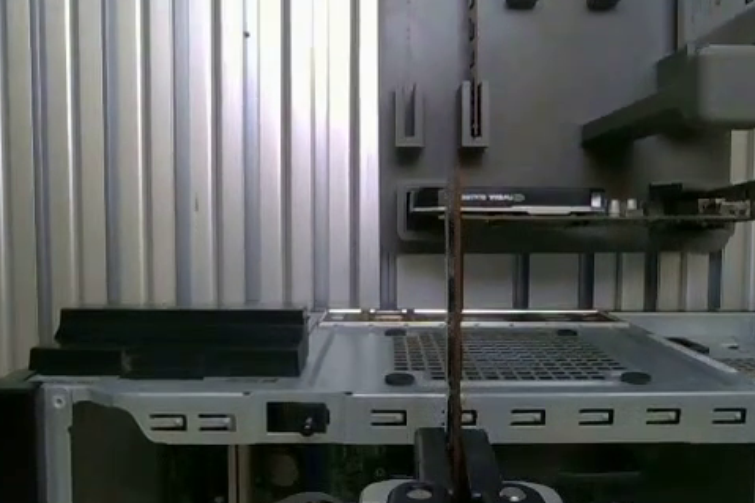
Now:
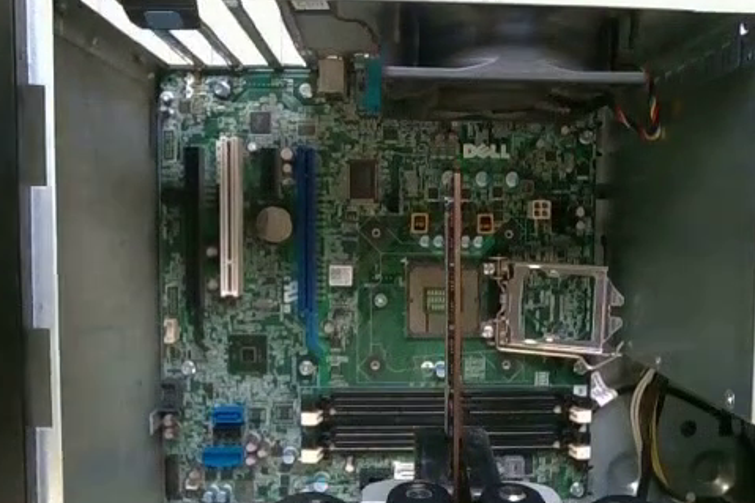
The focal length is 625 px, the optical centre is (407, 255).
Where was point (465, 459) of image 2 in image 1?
on the gripper
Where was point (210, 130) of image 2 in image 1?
hidden
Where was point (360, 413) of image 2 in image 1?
out of view
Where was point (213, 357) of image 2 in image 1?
out of view
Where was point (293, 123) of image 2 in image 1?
hidden
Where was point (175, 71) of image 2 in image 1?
hidden
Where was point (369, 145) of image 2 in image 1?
hidden
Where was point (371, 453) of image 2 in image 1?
out of view
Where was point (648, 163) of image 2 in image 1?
hidden
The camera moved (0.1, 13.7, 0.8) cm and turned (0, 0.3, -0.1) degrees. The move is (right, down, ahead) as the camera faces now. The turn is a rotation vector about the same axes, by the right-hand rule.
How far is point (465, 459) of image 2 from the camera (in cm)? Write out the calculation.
In image 1: it moves with the camera, so can't triangulate
Estimated depth ≈ 14.1 cm
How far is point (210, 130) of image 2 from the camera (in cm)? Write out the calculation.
In image 1: hidden, so can't triangulate
Estimated depth ≈ 34.4 cm
